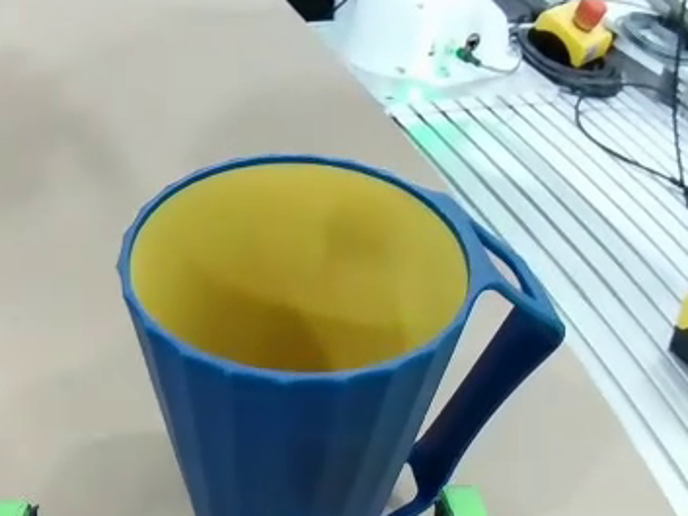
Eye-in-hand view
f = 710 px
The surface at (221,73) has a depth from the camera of 482 millimetres.
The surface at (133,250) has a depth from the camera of 149 millimetres.
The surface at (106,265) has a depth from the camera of 315 millimetres.
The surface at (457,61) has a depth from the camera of 767 millimetres.
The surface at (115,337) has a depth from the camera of 280 millimetres.
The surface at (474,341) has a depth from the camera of 302 millimetres.
